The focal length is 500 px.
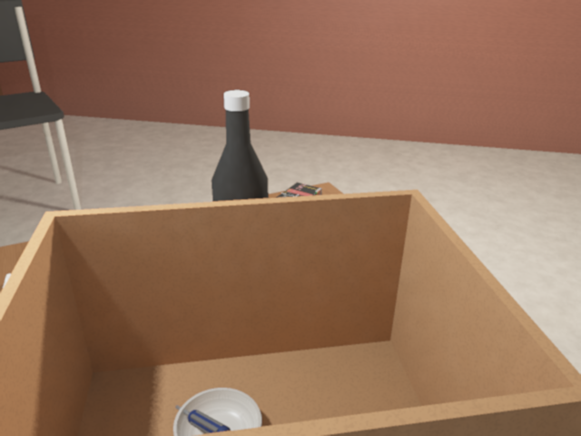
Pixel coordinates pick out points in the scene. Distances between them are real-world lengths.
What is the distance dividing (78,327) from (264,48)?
8.846 feet

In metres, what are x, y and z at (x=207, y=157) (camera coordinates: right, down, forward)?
(-0.472, -0.343, 2.830)

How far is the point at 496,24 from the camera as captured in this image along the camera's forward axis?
8.897 feet

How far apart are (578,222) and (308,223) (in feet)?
6.903

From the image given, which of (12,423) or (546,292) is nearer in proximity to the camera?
(12,423)

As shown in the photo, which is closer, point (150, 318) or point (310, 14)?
point (150, 318)

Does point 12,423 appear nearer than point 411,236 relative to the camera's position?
Yes

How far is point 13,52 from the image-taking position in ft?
7.125

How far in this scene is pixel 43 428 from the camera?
433 mm

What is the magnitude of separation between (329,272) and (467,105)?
2656 mm

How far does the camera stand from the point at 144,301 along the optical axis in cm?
56.8

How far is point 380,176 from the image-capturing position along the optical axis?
2.633m

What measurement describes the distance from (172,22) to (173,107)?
1.748 ft

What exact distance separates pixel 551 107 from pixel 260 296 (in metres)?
2.835

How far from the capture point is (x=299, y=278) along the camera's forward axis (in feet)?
1.928

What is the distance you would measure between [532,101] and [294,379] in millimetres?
2790

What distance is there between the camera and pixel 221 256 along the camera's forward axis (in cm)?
55.6

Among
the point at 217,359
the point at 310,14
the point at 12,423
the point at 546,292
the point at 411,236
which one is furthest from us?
the point at 310,14

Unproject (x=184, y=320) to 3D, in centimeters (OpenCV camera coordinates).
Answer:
(-12.5, 12.1, 59.0)

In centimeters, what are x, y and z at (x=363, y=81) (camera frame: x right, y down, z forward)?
(43.8, -81.8, 298.4)

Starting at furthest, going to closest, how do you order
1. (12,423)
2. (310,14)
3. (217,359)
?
(310,14), (217,359), (12,423)

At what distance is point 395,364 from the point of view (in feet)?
2.049

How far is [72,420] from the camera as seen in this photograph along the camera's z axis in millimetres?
514
